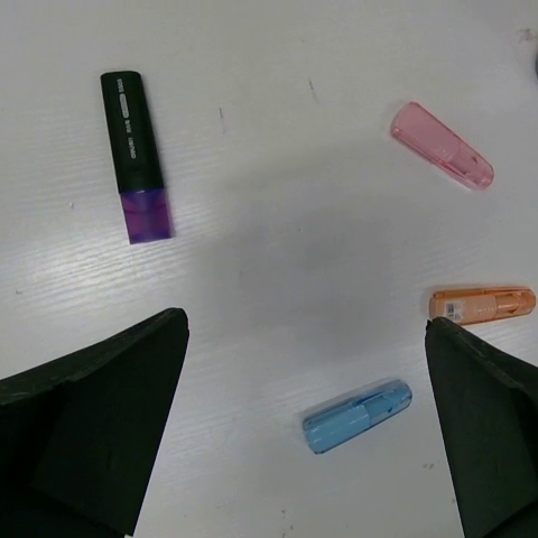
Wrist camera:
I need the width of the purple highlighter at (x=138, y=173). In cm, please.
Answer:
~2.7 centimetres.
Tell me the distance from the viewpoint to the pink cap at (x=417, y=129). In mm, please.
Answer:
~303 millimetres.
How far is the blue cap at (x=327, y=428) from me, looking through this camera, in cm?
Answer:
~31.4 centimetres.
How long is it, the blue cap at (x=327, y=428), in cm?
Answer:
~8.4 centimetres.
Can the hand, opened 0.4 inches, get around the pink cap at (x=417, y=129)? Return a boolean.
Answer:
False
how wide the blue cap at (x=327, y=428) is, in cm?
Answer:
~2.7 centimetres.
